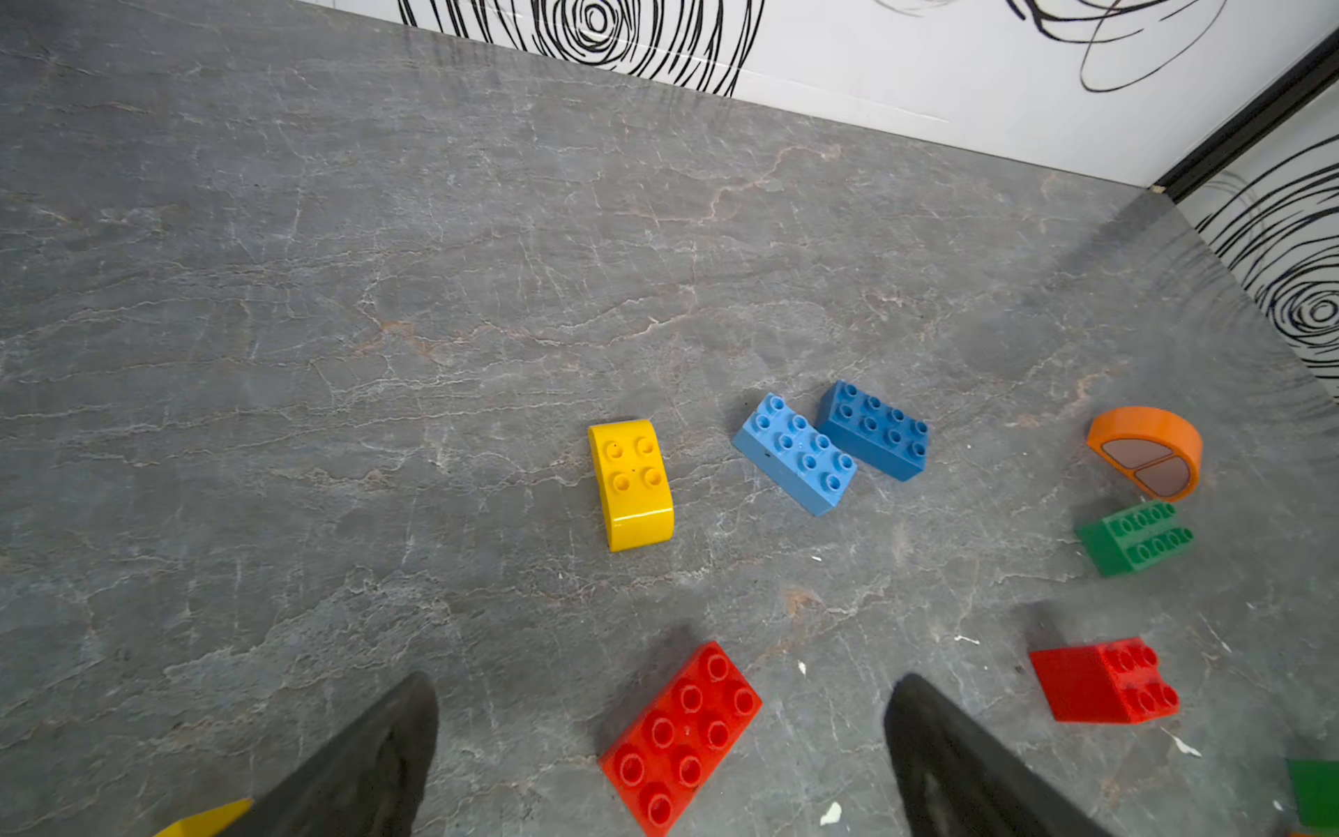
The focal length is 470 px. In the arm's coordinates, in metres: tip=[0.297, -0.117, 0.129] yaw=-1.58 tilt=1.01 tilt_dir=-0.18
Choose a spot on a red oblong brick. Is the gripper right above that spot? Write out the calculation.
Red oblong brick: pixel (681, 731)
Spot straight below the gripper: (591, 698)
Offset right in the image ≈ 0.035 m
Offset up in the image ≈ -0.011 m
Image right, in the arm's axes = (cos(yaw), sin(yaw)) = (cos(-1.58), sin(-1.58)) = (-0.009, -1.000)
Image up, in the arm's axes = (-sin(yaw), cos(yaw)) = (1.000, -0.009)
Move = offset right × image right + offset up × image up = 0.035 × (-0.009, -1.000) + (-0.011) × (1.000, -0.009) = (-0.011, -0.035) m
New position = tip + move = (0.297, -0.117) + (-0.011, -0.035) = (0.286, -0.152) m
Distance to move = √((-0.011)² + (-0.035)²) = 0.037 m
Lined up (within 0.02 m)? 0.037 ≥ 0.02, so no
